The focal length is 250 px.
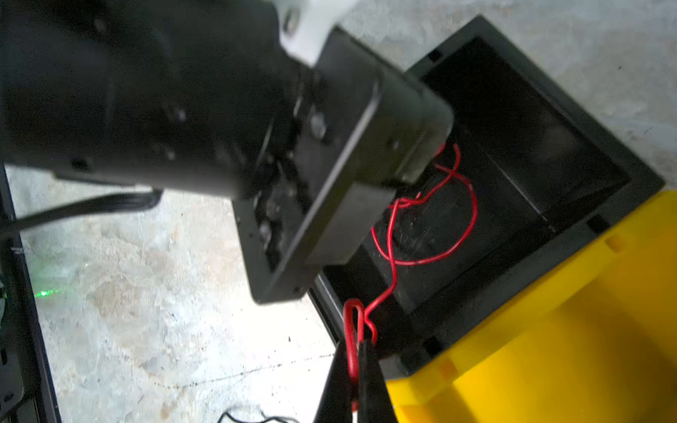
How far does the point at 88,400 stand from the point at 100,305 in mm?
74

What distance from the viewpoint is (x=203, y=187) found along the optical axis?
7.0cm

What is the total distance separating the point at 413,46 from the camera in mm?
233

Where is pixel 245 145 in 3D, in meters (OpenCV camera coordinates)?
(-0.022, -0.015, 0.064)

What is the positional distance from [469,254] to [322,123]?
16.9cm

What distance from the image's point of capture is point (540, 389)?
6.24 inches

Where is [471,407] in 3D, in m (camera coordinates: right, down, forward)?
(0.089, 0.122, 0.166)

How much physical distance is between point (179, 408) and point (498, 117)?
0.319 m

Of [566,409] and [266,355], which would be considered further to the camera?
[266,355]

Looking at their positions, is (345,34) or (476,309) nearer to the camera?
(345,34)

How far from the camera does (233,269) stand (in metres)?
0.232

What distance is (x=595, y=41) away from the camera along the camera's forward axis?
0.193 m

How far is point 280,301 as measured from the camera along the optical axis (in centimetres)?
7.5

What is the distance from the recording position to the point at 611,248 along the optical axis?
10.2 centimetres

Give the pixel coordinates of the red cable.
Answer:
(349, 330)

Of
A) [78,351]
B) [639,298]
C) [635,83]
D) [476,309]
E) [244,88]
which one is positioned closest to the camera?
[244,88]

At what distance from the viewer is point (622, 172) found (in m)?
0.108

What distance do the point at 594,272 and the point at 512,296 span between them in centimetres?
3.5
